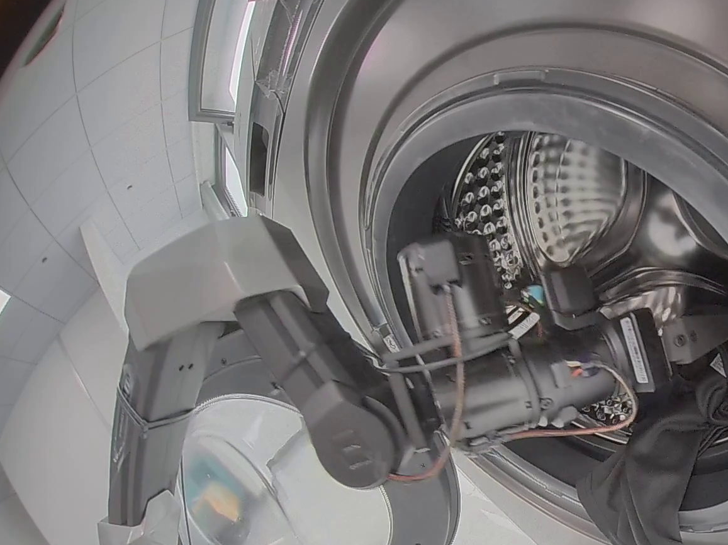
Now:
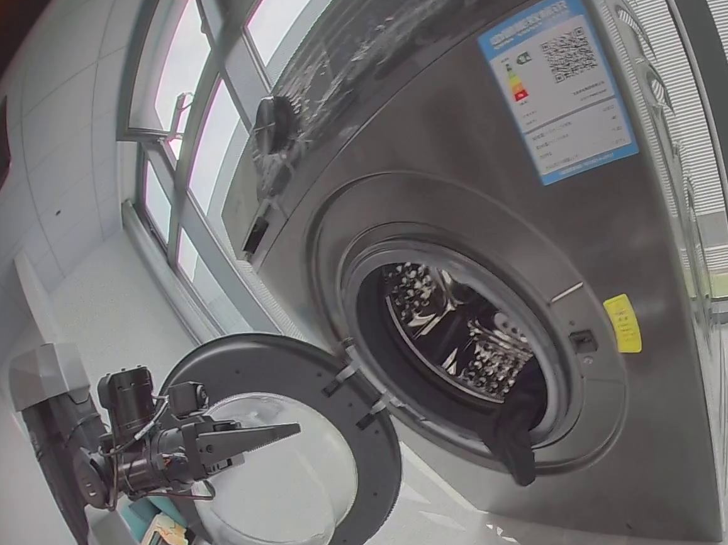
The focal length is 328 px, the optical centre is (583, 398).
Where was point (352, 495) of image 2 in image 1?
[385, 540]
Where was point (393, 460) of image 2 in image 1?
[445, 504]
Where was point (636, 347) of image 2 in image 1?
out of view
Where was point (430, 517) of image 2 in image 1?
out of view
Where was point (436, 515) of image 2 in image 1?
out of view
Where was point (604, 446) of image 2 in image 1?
out of view
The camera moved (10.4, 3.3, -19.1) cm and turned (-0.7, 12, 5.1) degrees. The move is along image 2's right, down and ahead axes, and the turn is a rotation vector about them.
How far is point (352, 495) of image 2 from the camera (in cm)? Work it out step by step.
Match in image 1: (385, 540)
Lens distortion: too large to triangulate
Estimated depth ≈ 48.6 cm
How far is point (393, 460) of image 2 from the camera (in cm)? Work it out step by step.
Match in image 1: (445, 504)
Lens distortion: too large to triangulate
Estimated depth ≈ 51.6 cm
